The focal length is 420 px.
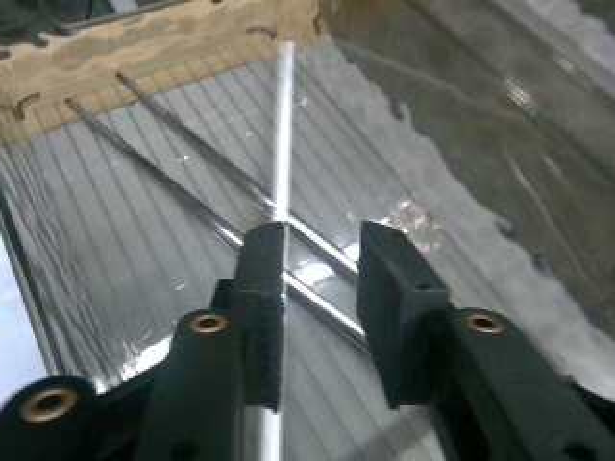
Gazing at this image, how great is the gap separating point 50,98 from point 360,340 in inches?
7.72

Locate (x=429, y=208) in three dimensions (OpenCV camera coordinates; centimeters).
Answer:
(5.9, -1.1, 20.7)

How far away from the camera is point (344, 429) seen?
0.156m

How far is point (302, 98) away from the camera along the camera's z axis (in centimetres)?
23.1

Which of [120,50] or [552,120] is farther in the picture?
[552,120]

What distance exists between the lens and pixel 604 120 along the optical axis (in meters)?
0.255

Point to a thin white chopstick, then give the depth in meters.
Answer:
[283, 135], 0.218 meters

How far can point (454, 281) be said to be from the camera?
0.626 ft

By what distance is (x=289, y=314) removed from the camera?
173 mm

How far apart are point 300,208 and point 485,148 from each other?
0.363ft

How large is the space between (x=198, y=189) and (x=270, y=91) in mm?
75

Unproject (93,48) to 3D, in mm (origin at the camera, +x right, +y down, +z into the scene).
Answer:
(-111, -94, 210)

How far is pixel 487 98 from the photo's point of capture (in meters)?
0.251

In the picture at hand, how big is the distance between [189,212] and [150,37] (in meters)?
0.108

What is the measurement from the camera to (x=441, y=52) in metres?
0.266

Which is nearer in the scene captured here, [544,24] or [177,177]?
[177,177]

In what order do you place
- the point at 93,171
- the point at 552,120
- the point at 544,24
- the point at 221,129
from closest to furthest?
1. the point at 93,171
2. the point at 221,129
3. the point at 552,120
4. the point at 544,24

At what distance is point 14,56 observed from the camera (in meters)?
0.189
